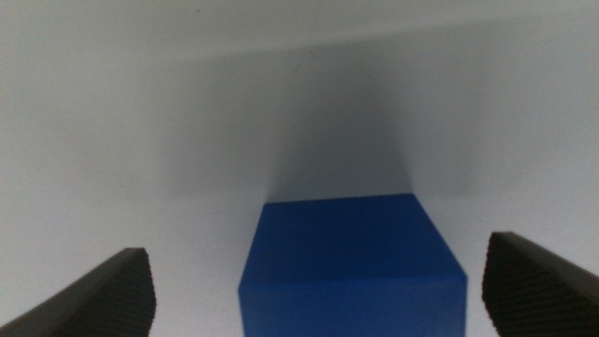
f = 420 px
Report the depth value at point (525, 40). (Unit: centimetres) around 13.5 centimetres
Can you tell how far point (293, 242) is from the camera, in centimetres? around 12.3 centimetres
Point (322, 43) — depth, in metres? around 0.138 metres
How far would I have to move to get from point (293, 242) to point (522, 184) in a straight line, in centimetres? around 8.6 centimetres
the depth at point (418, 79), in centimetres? around 14.0 centimetres
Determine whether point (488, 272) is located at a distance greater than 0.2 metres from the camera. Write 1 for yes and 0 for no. 0
